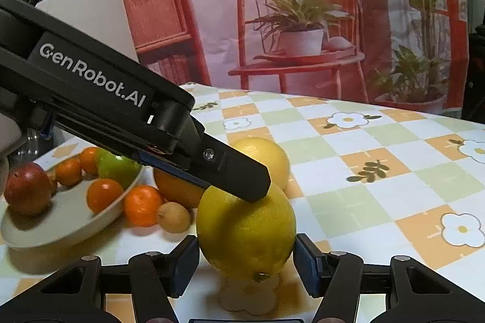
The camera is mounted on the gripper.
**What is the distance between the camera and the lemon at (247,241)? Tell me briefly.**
The z-distance from the camera to the lemon at (247,241) is 12.6 centimetres.

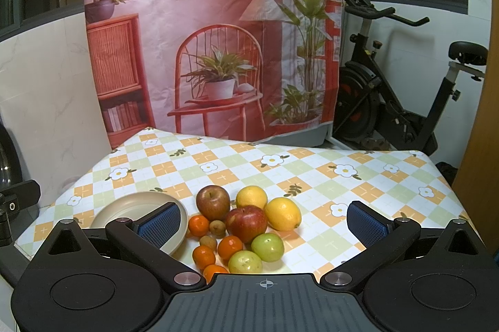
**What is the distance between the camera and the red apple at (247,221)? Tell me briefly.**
The z-distance from the camera to the red apple at (247,221) is 37.4 centimetres.

